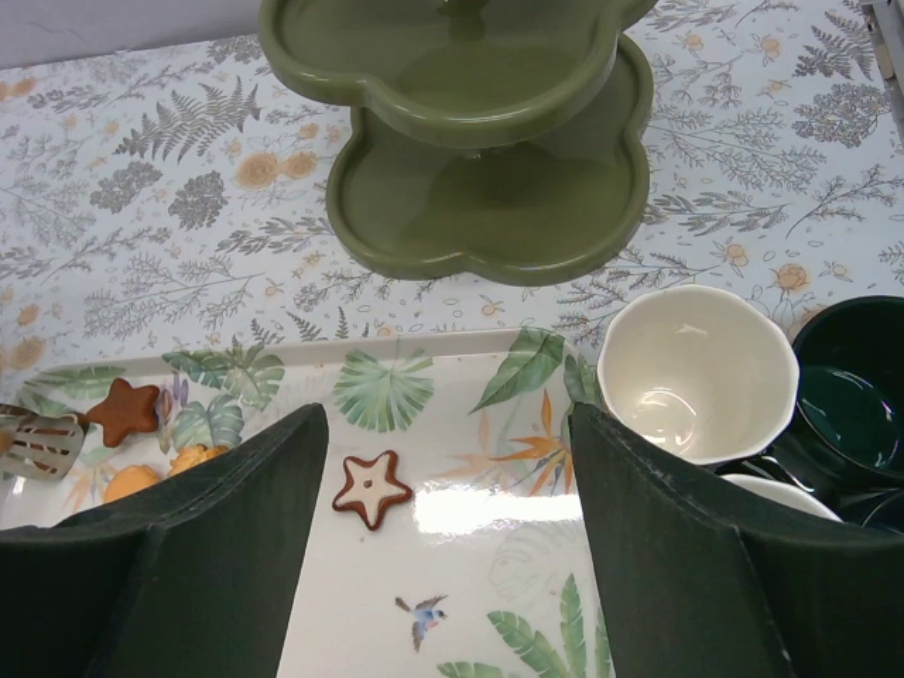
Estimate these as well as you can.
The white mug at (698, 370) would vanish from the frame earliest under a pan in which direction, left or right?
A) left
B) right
A
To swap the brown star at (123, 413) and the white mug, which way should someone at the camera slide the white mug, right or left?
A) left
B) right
A
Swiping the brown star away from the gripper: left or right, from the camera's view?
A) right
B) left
B
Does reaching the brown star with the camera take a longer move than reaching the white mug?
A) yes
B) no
A
